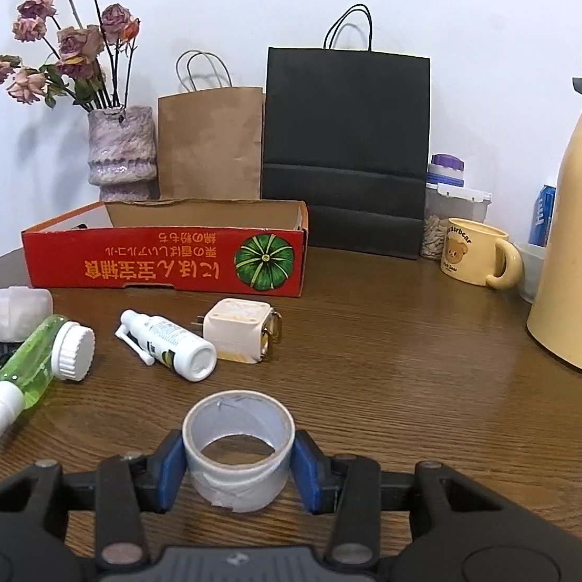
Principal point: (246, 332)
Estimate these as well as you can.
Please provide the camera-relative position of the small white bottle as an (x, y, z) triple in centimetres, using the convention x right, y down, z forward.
(-4.6, -0.2, 26.0)
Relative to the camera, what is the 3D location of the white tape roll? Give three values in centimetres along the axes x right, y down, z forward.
(0.0, 5.5, 19.8)
